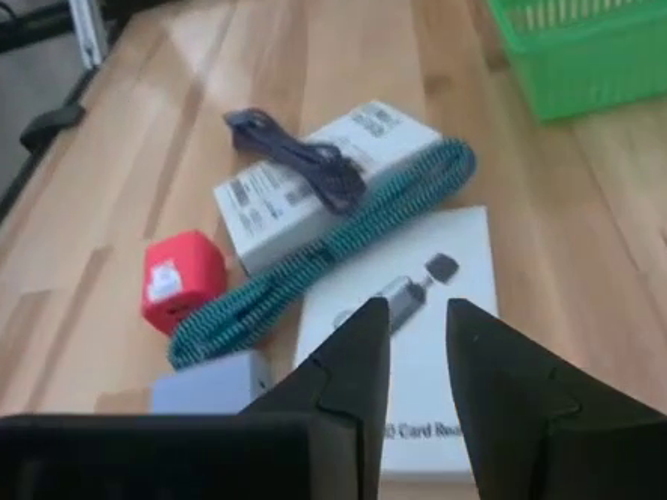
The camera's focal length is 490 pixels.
From the camera's view, the white card near (407, 312) is on which side of the pink-red charger block near (179, 280): left or right?
(A) right (B) left
A

Which way, right or left, should the view swing so the shot moves off the pink-red charger block near (179, 280) and onto the white card near (407, 312)?
(A) left (B) right
B

